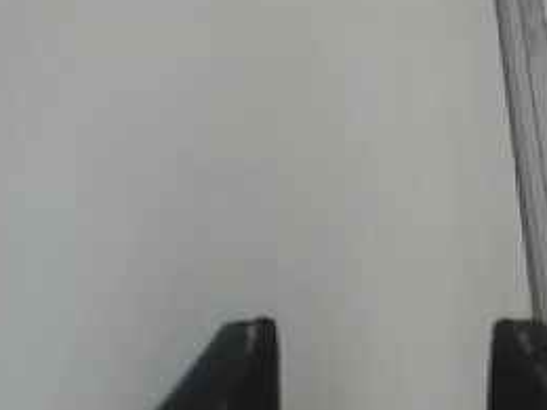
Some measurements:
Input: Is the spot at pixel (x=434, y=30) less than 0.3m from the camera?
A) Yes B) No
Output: B
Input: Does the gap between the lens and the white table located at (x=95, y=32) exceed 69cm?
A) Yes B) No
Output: B
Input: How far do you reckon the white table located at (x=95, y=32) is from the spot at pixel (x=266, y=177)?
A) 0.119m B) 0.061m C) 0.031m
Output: A
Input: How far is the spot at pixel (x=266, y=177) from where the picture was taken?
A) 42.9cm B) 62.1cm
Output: A
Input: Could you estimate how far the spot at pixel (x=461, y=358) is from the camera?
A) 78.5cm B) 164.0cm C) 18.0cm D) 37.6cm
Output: D
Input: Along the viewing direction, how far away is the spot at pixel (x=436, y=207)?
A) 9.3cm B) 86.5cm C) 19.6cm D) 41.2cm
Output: D
